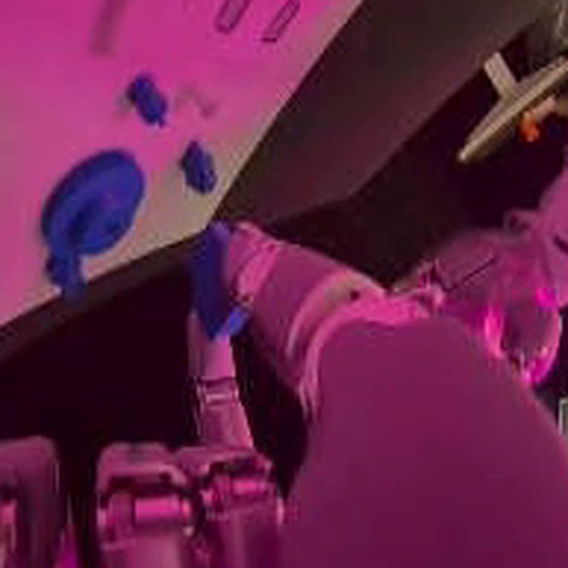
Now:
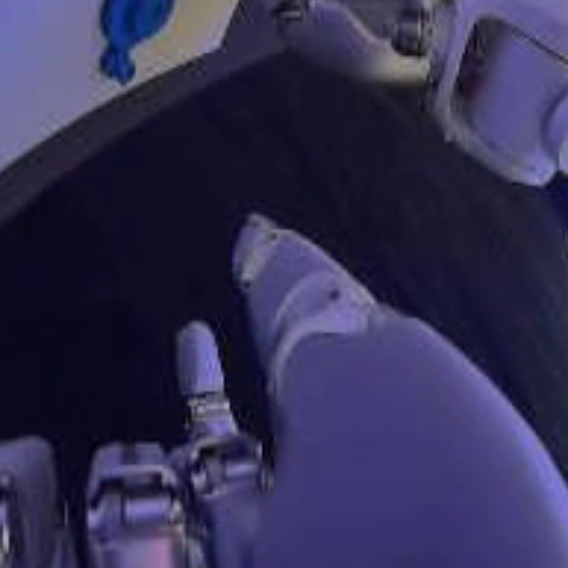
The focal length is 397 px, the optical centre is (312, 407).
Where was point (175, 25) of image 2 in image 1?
[146, 216]
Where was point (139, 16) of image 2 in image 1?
[90, 227]
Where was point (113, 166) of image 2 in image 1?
[71, 340]
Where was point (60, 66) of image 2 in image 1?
out of view
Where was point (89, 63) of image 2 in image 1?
[33, 264]
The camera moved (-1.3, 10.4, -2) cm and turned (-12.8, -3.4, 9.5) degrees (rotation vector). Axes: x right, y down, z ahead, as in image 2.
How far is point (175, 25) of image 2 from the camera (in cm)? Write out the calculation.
In image 1: (146, 216)
Lens distortion: too large to triangulate
Estimated depth ≈ 25.1 cm
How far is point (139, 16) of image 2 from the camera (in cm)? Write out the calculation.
In image 1: (90, 227)
Lens distortion: too large to triangulate
Estimated depth ≈ 19.1 cm
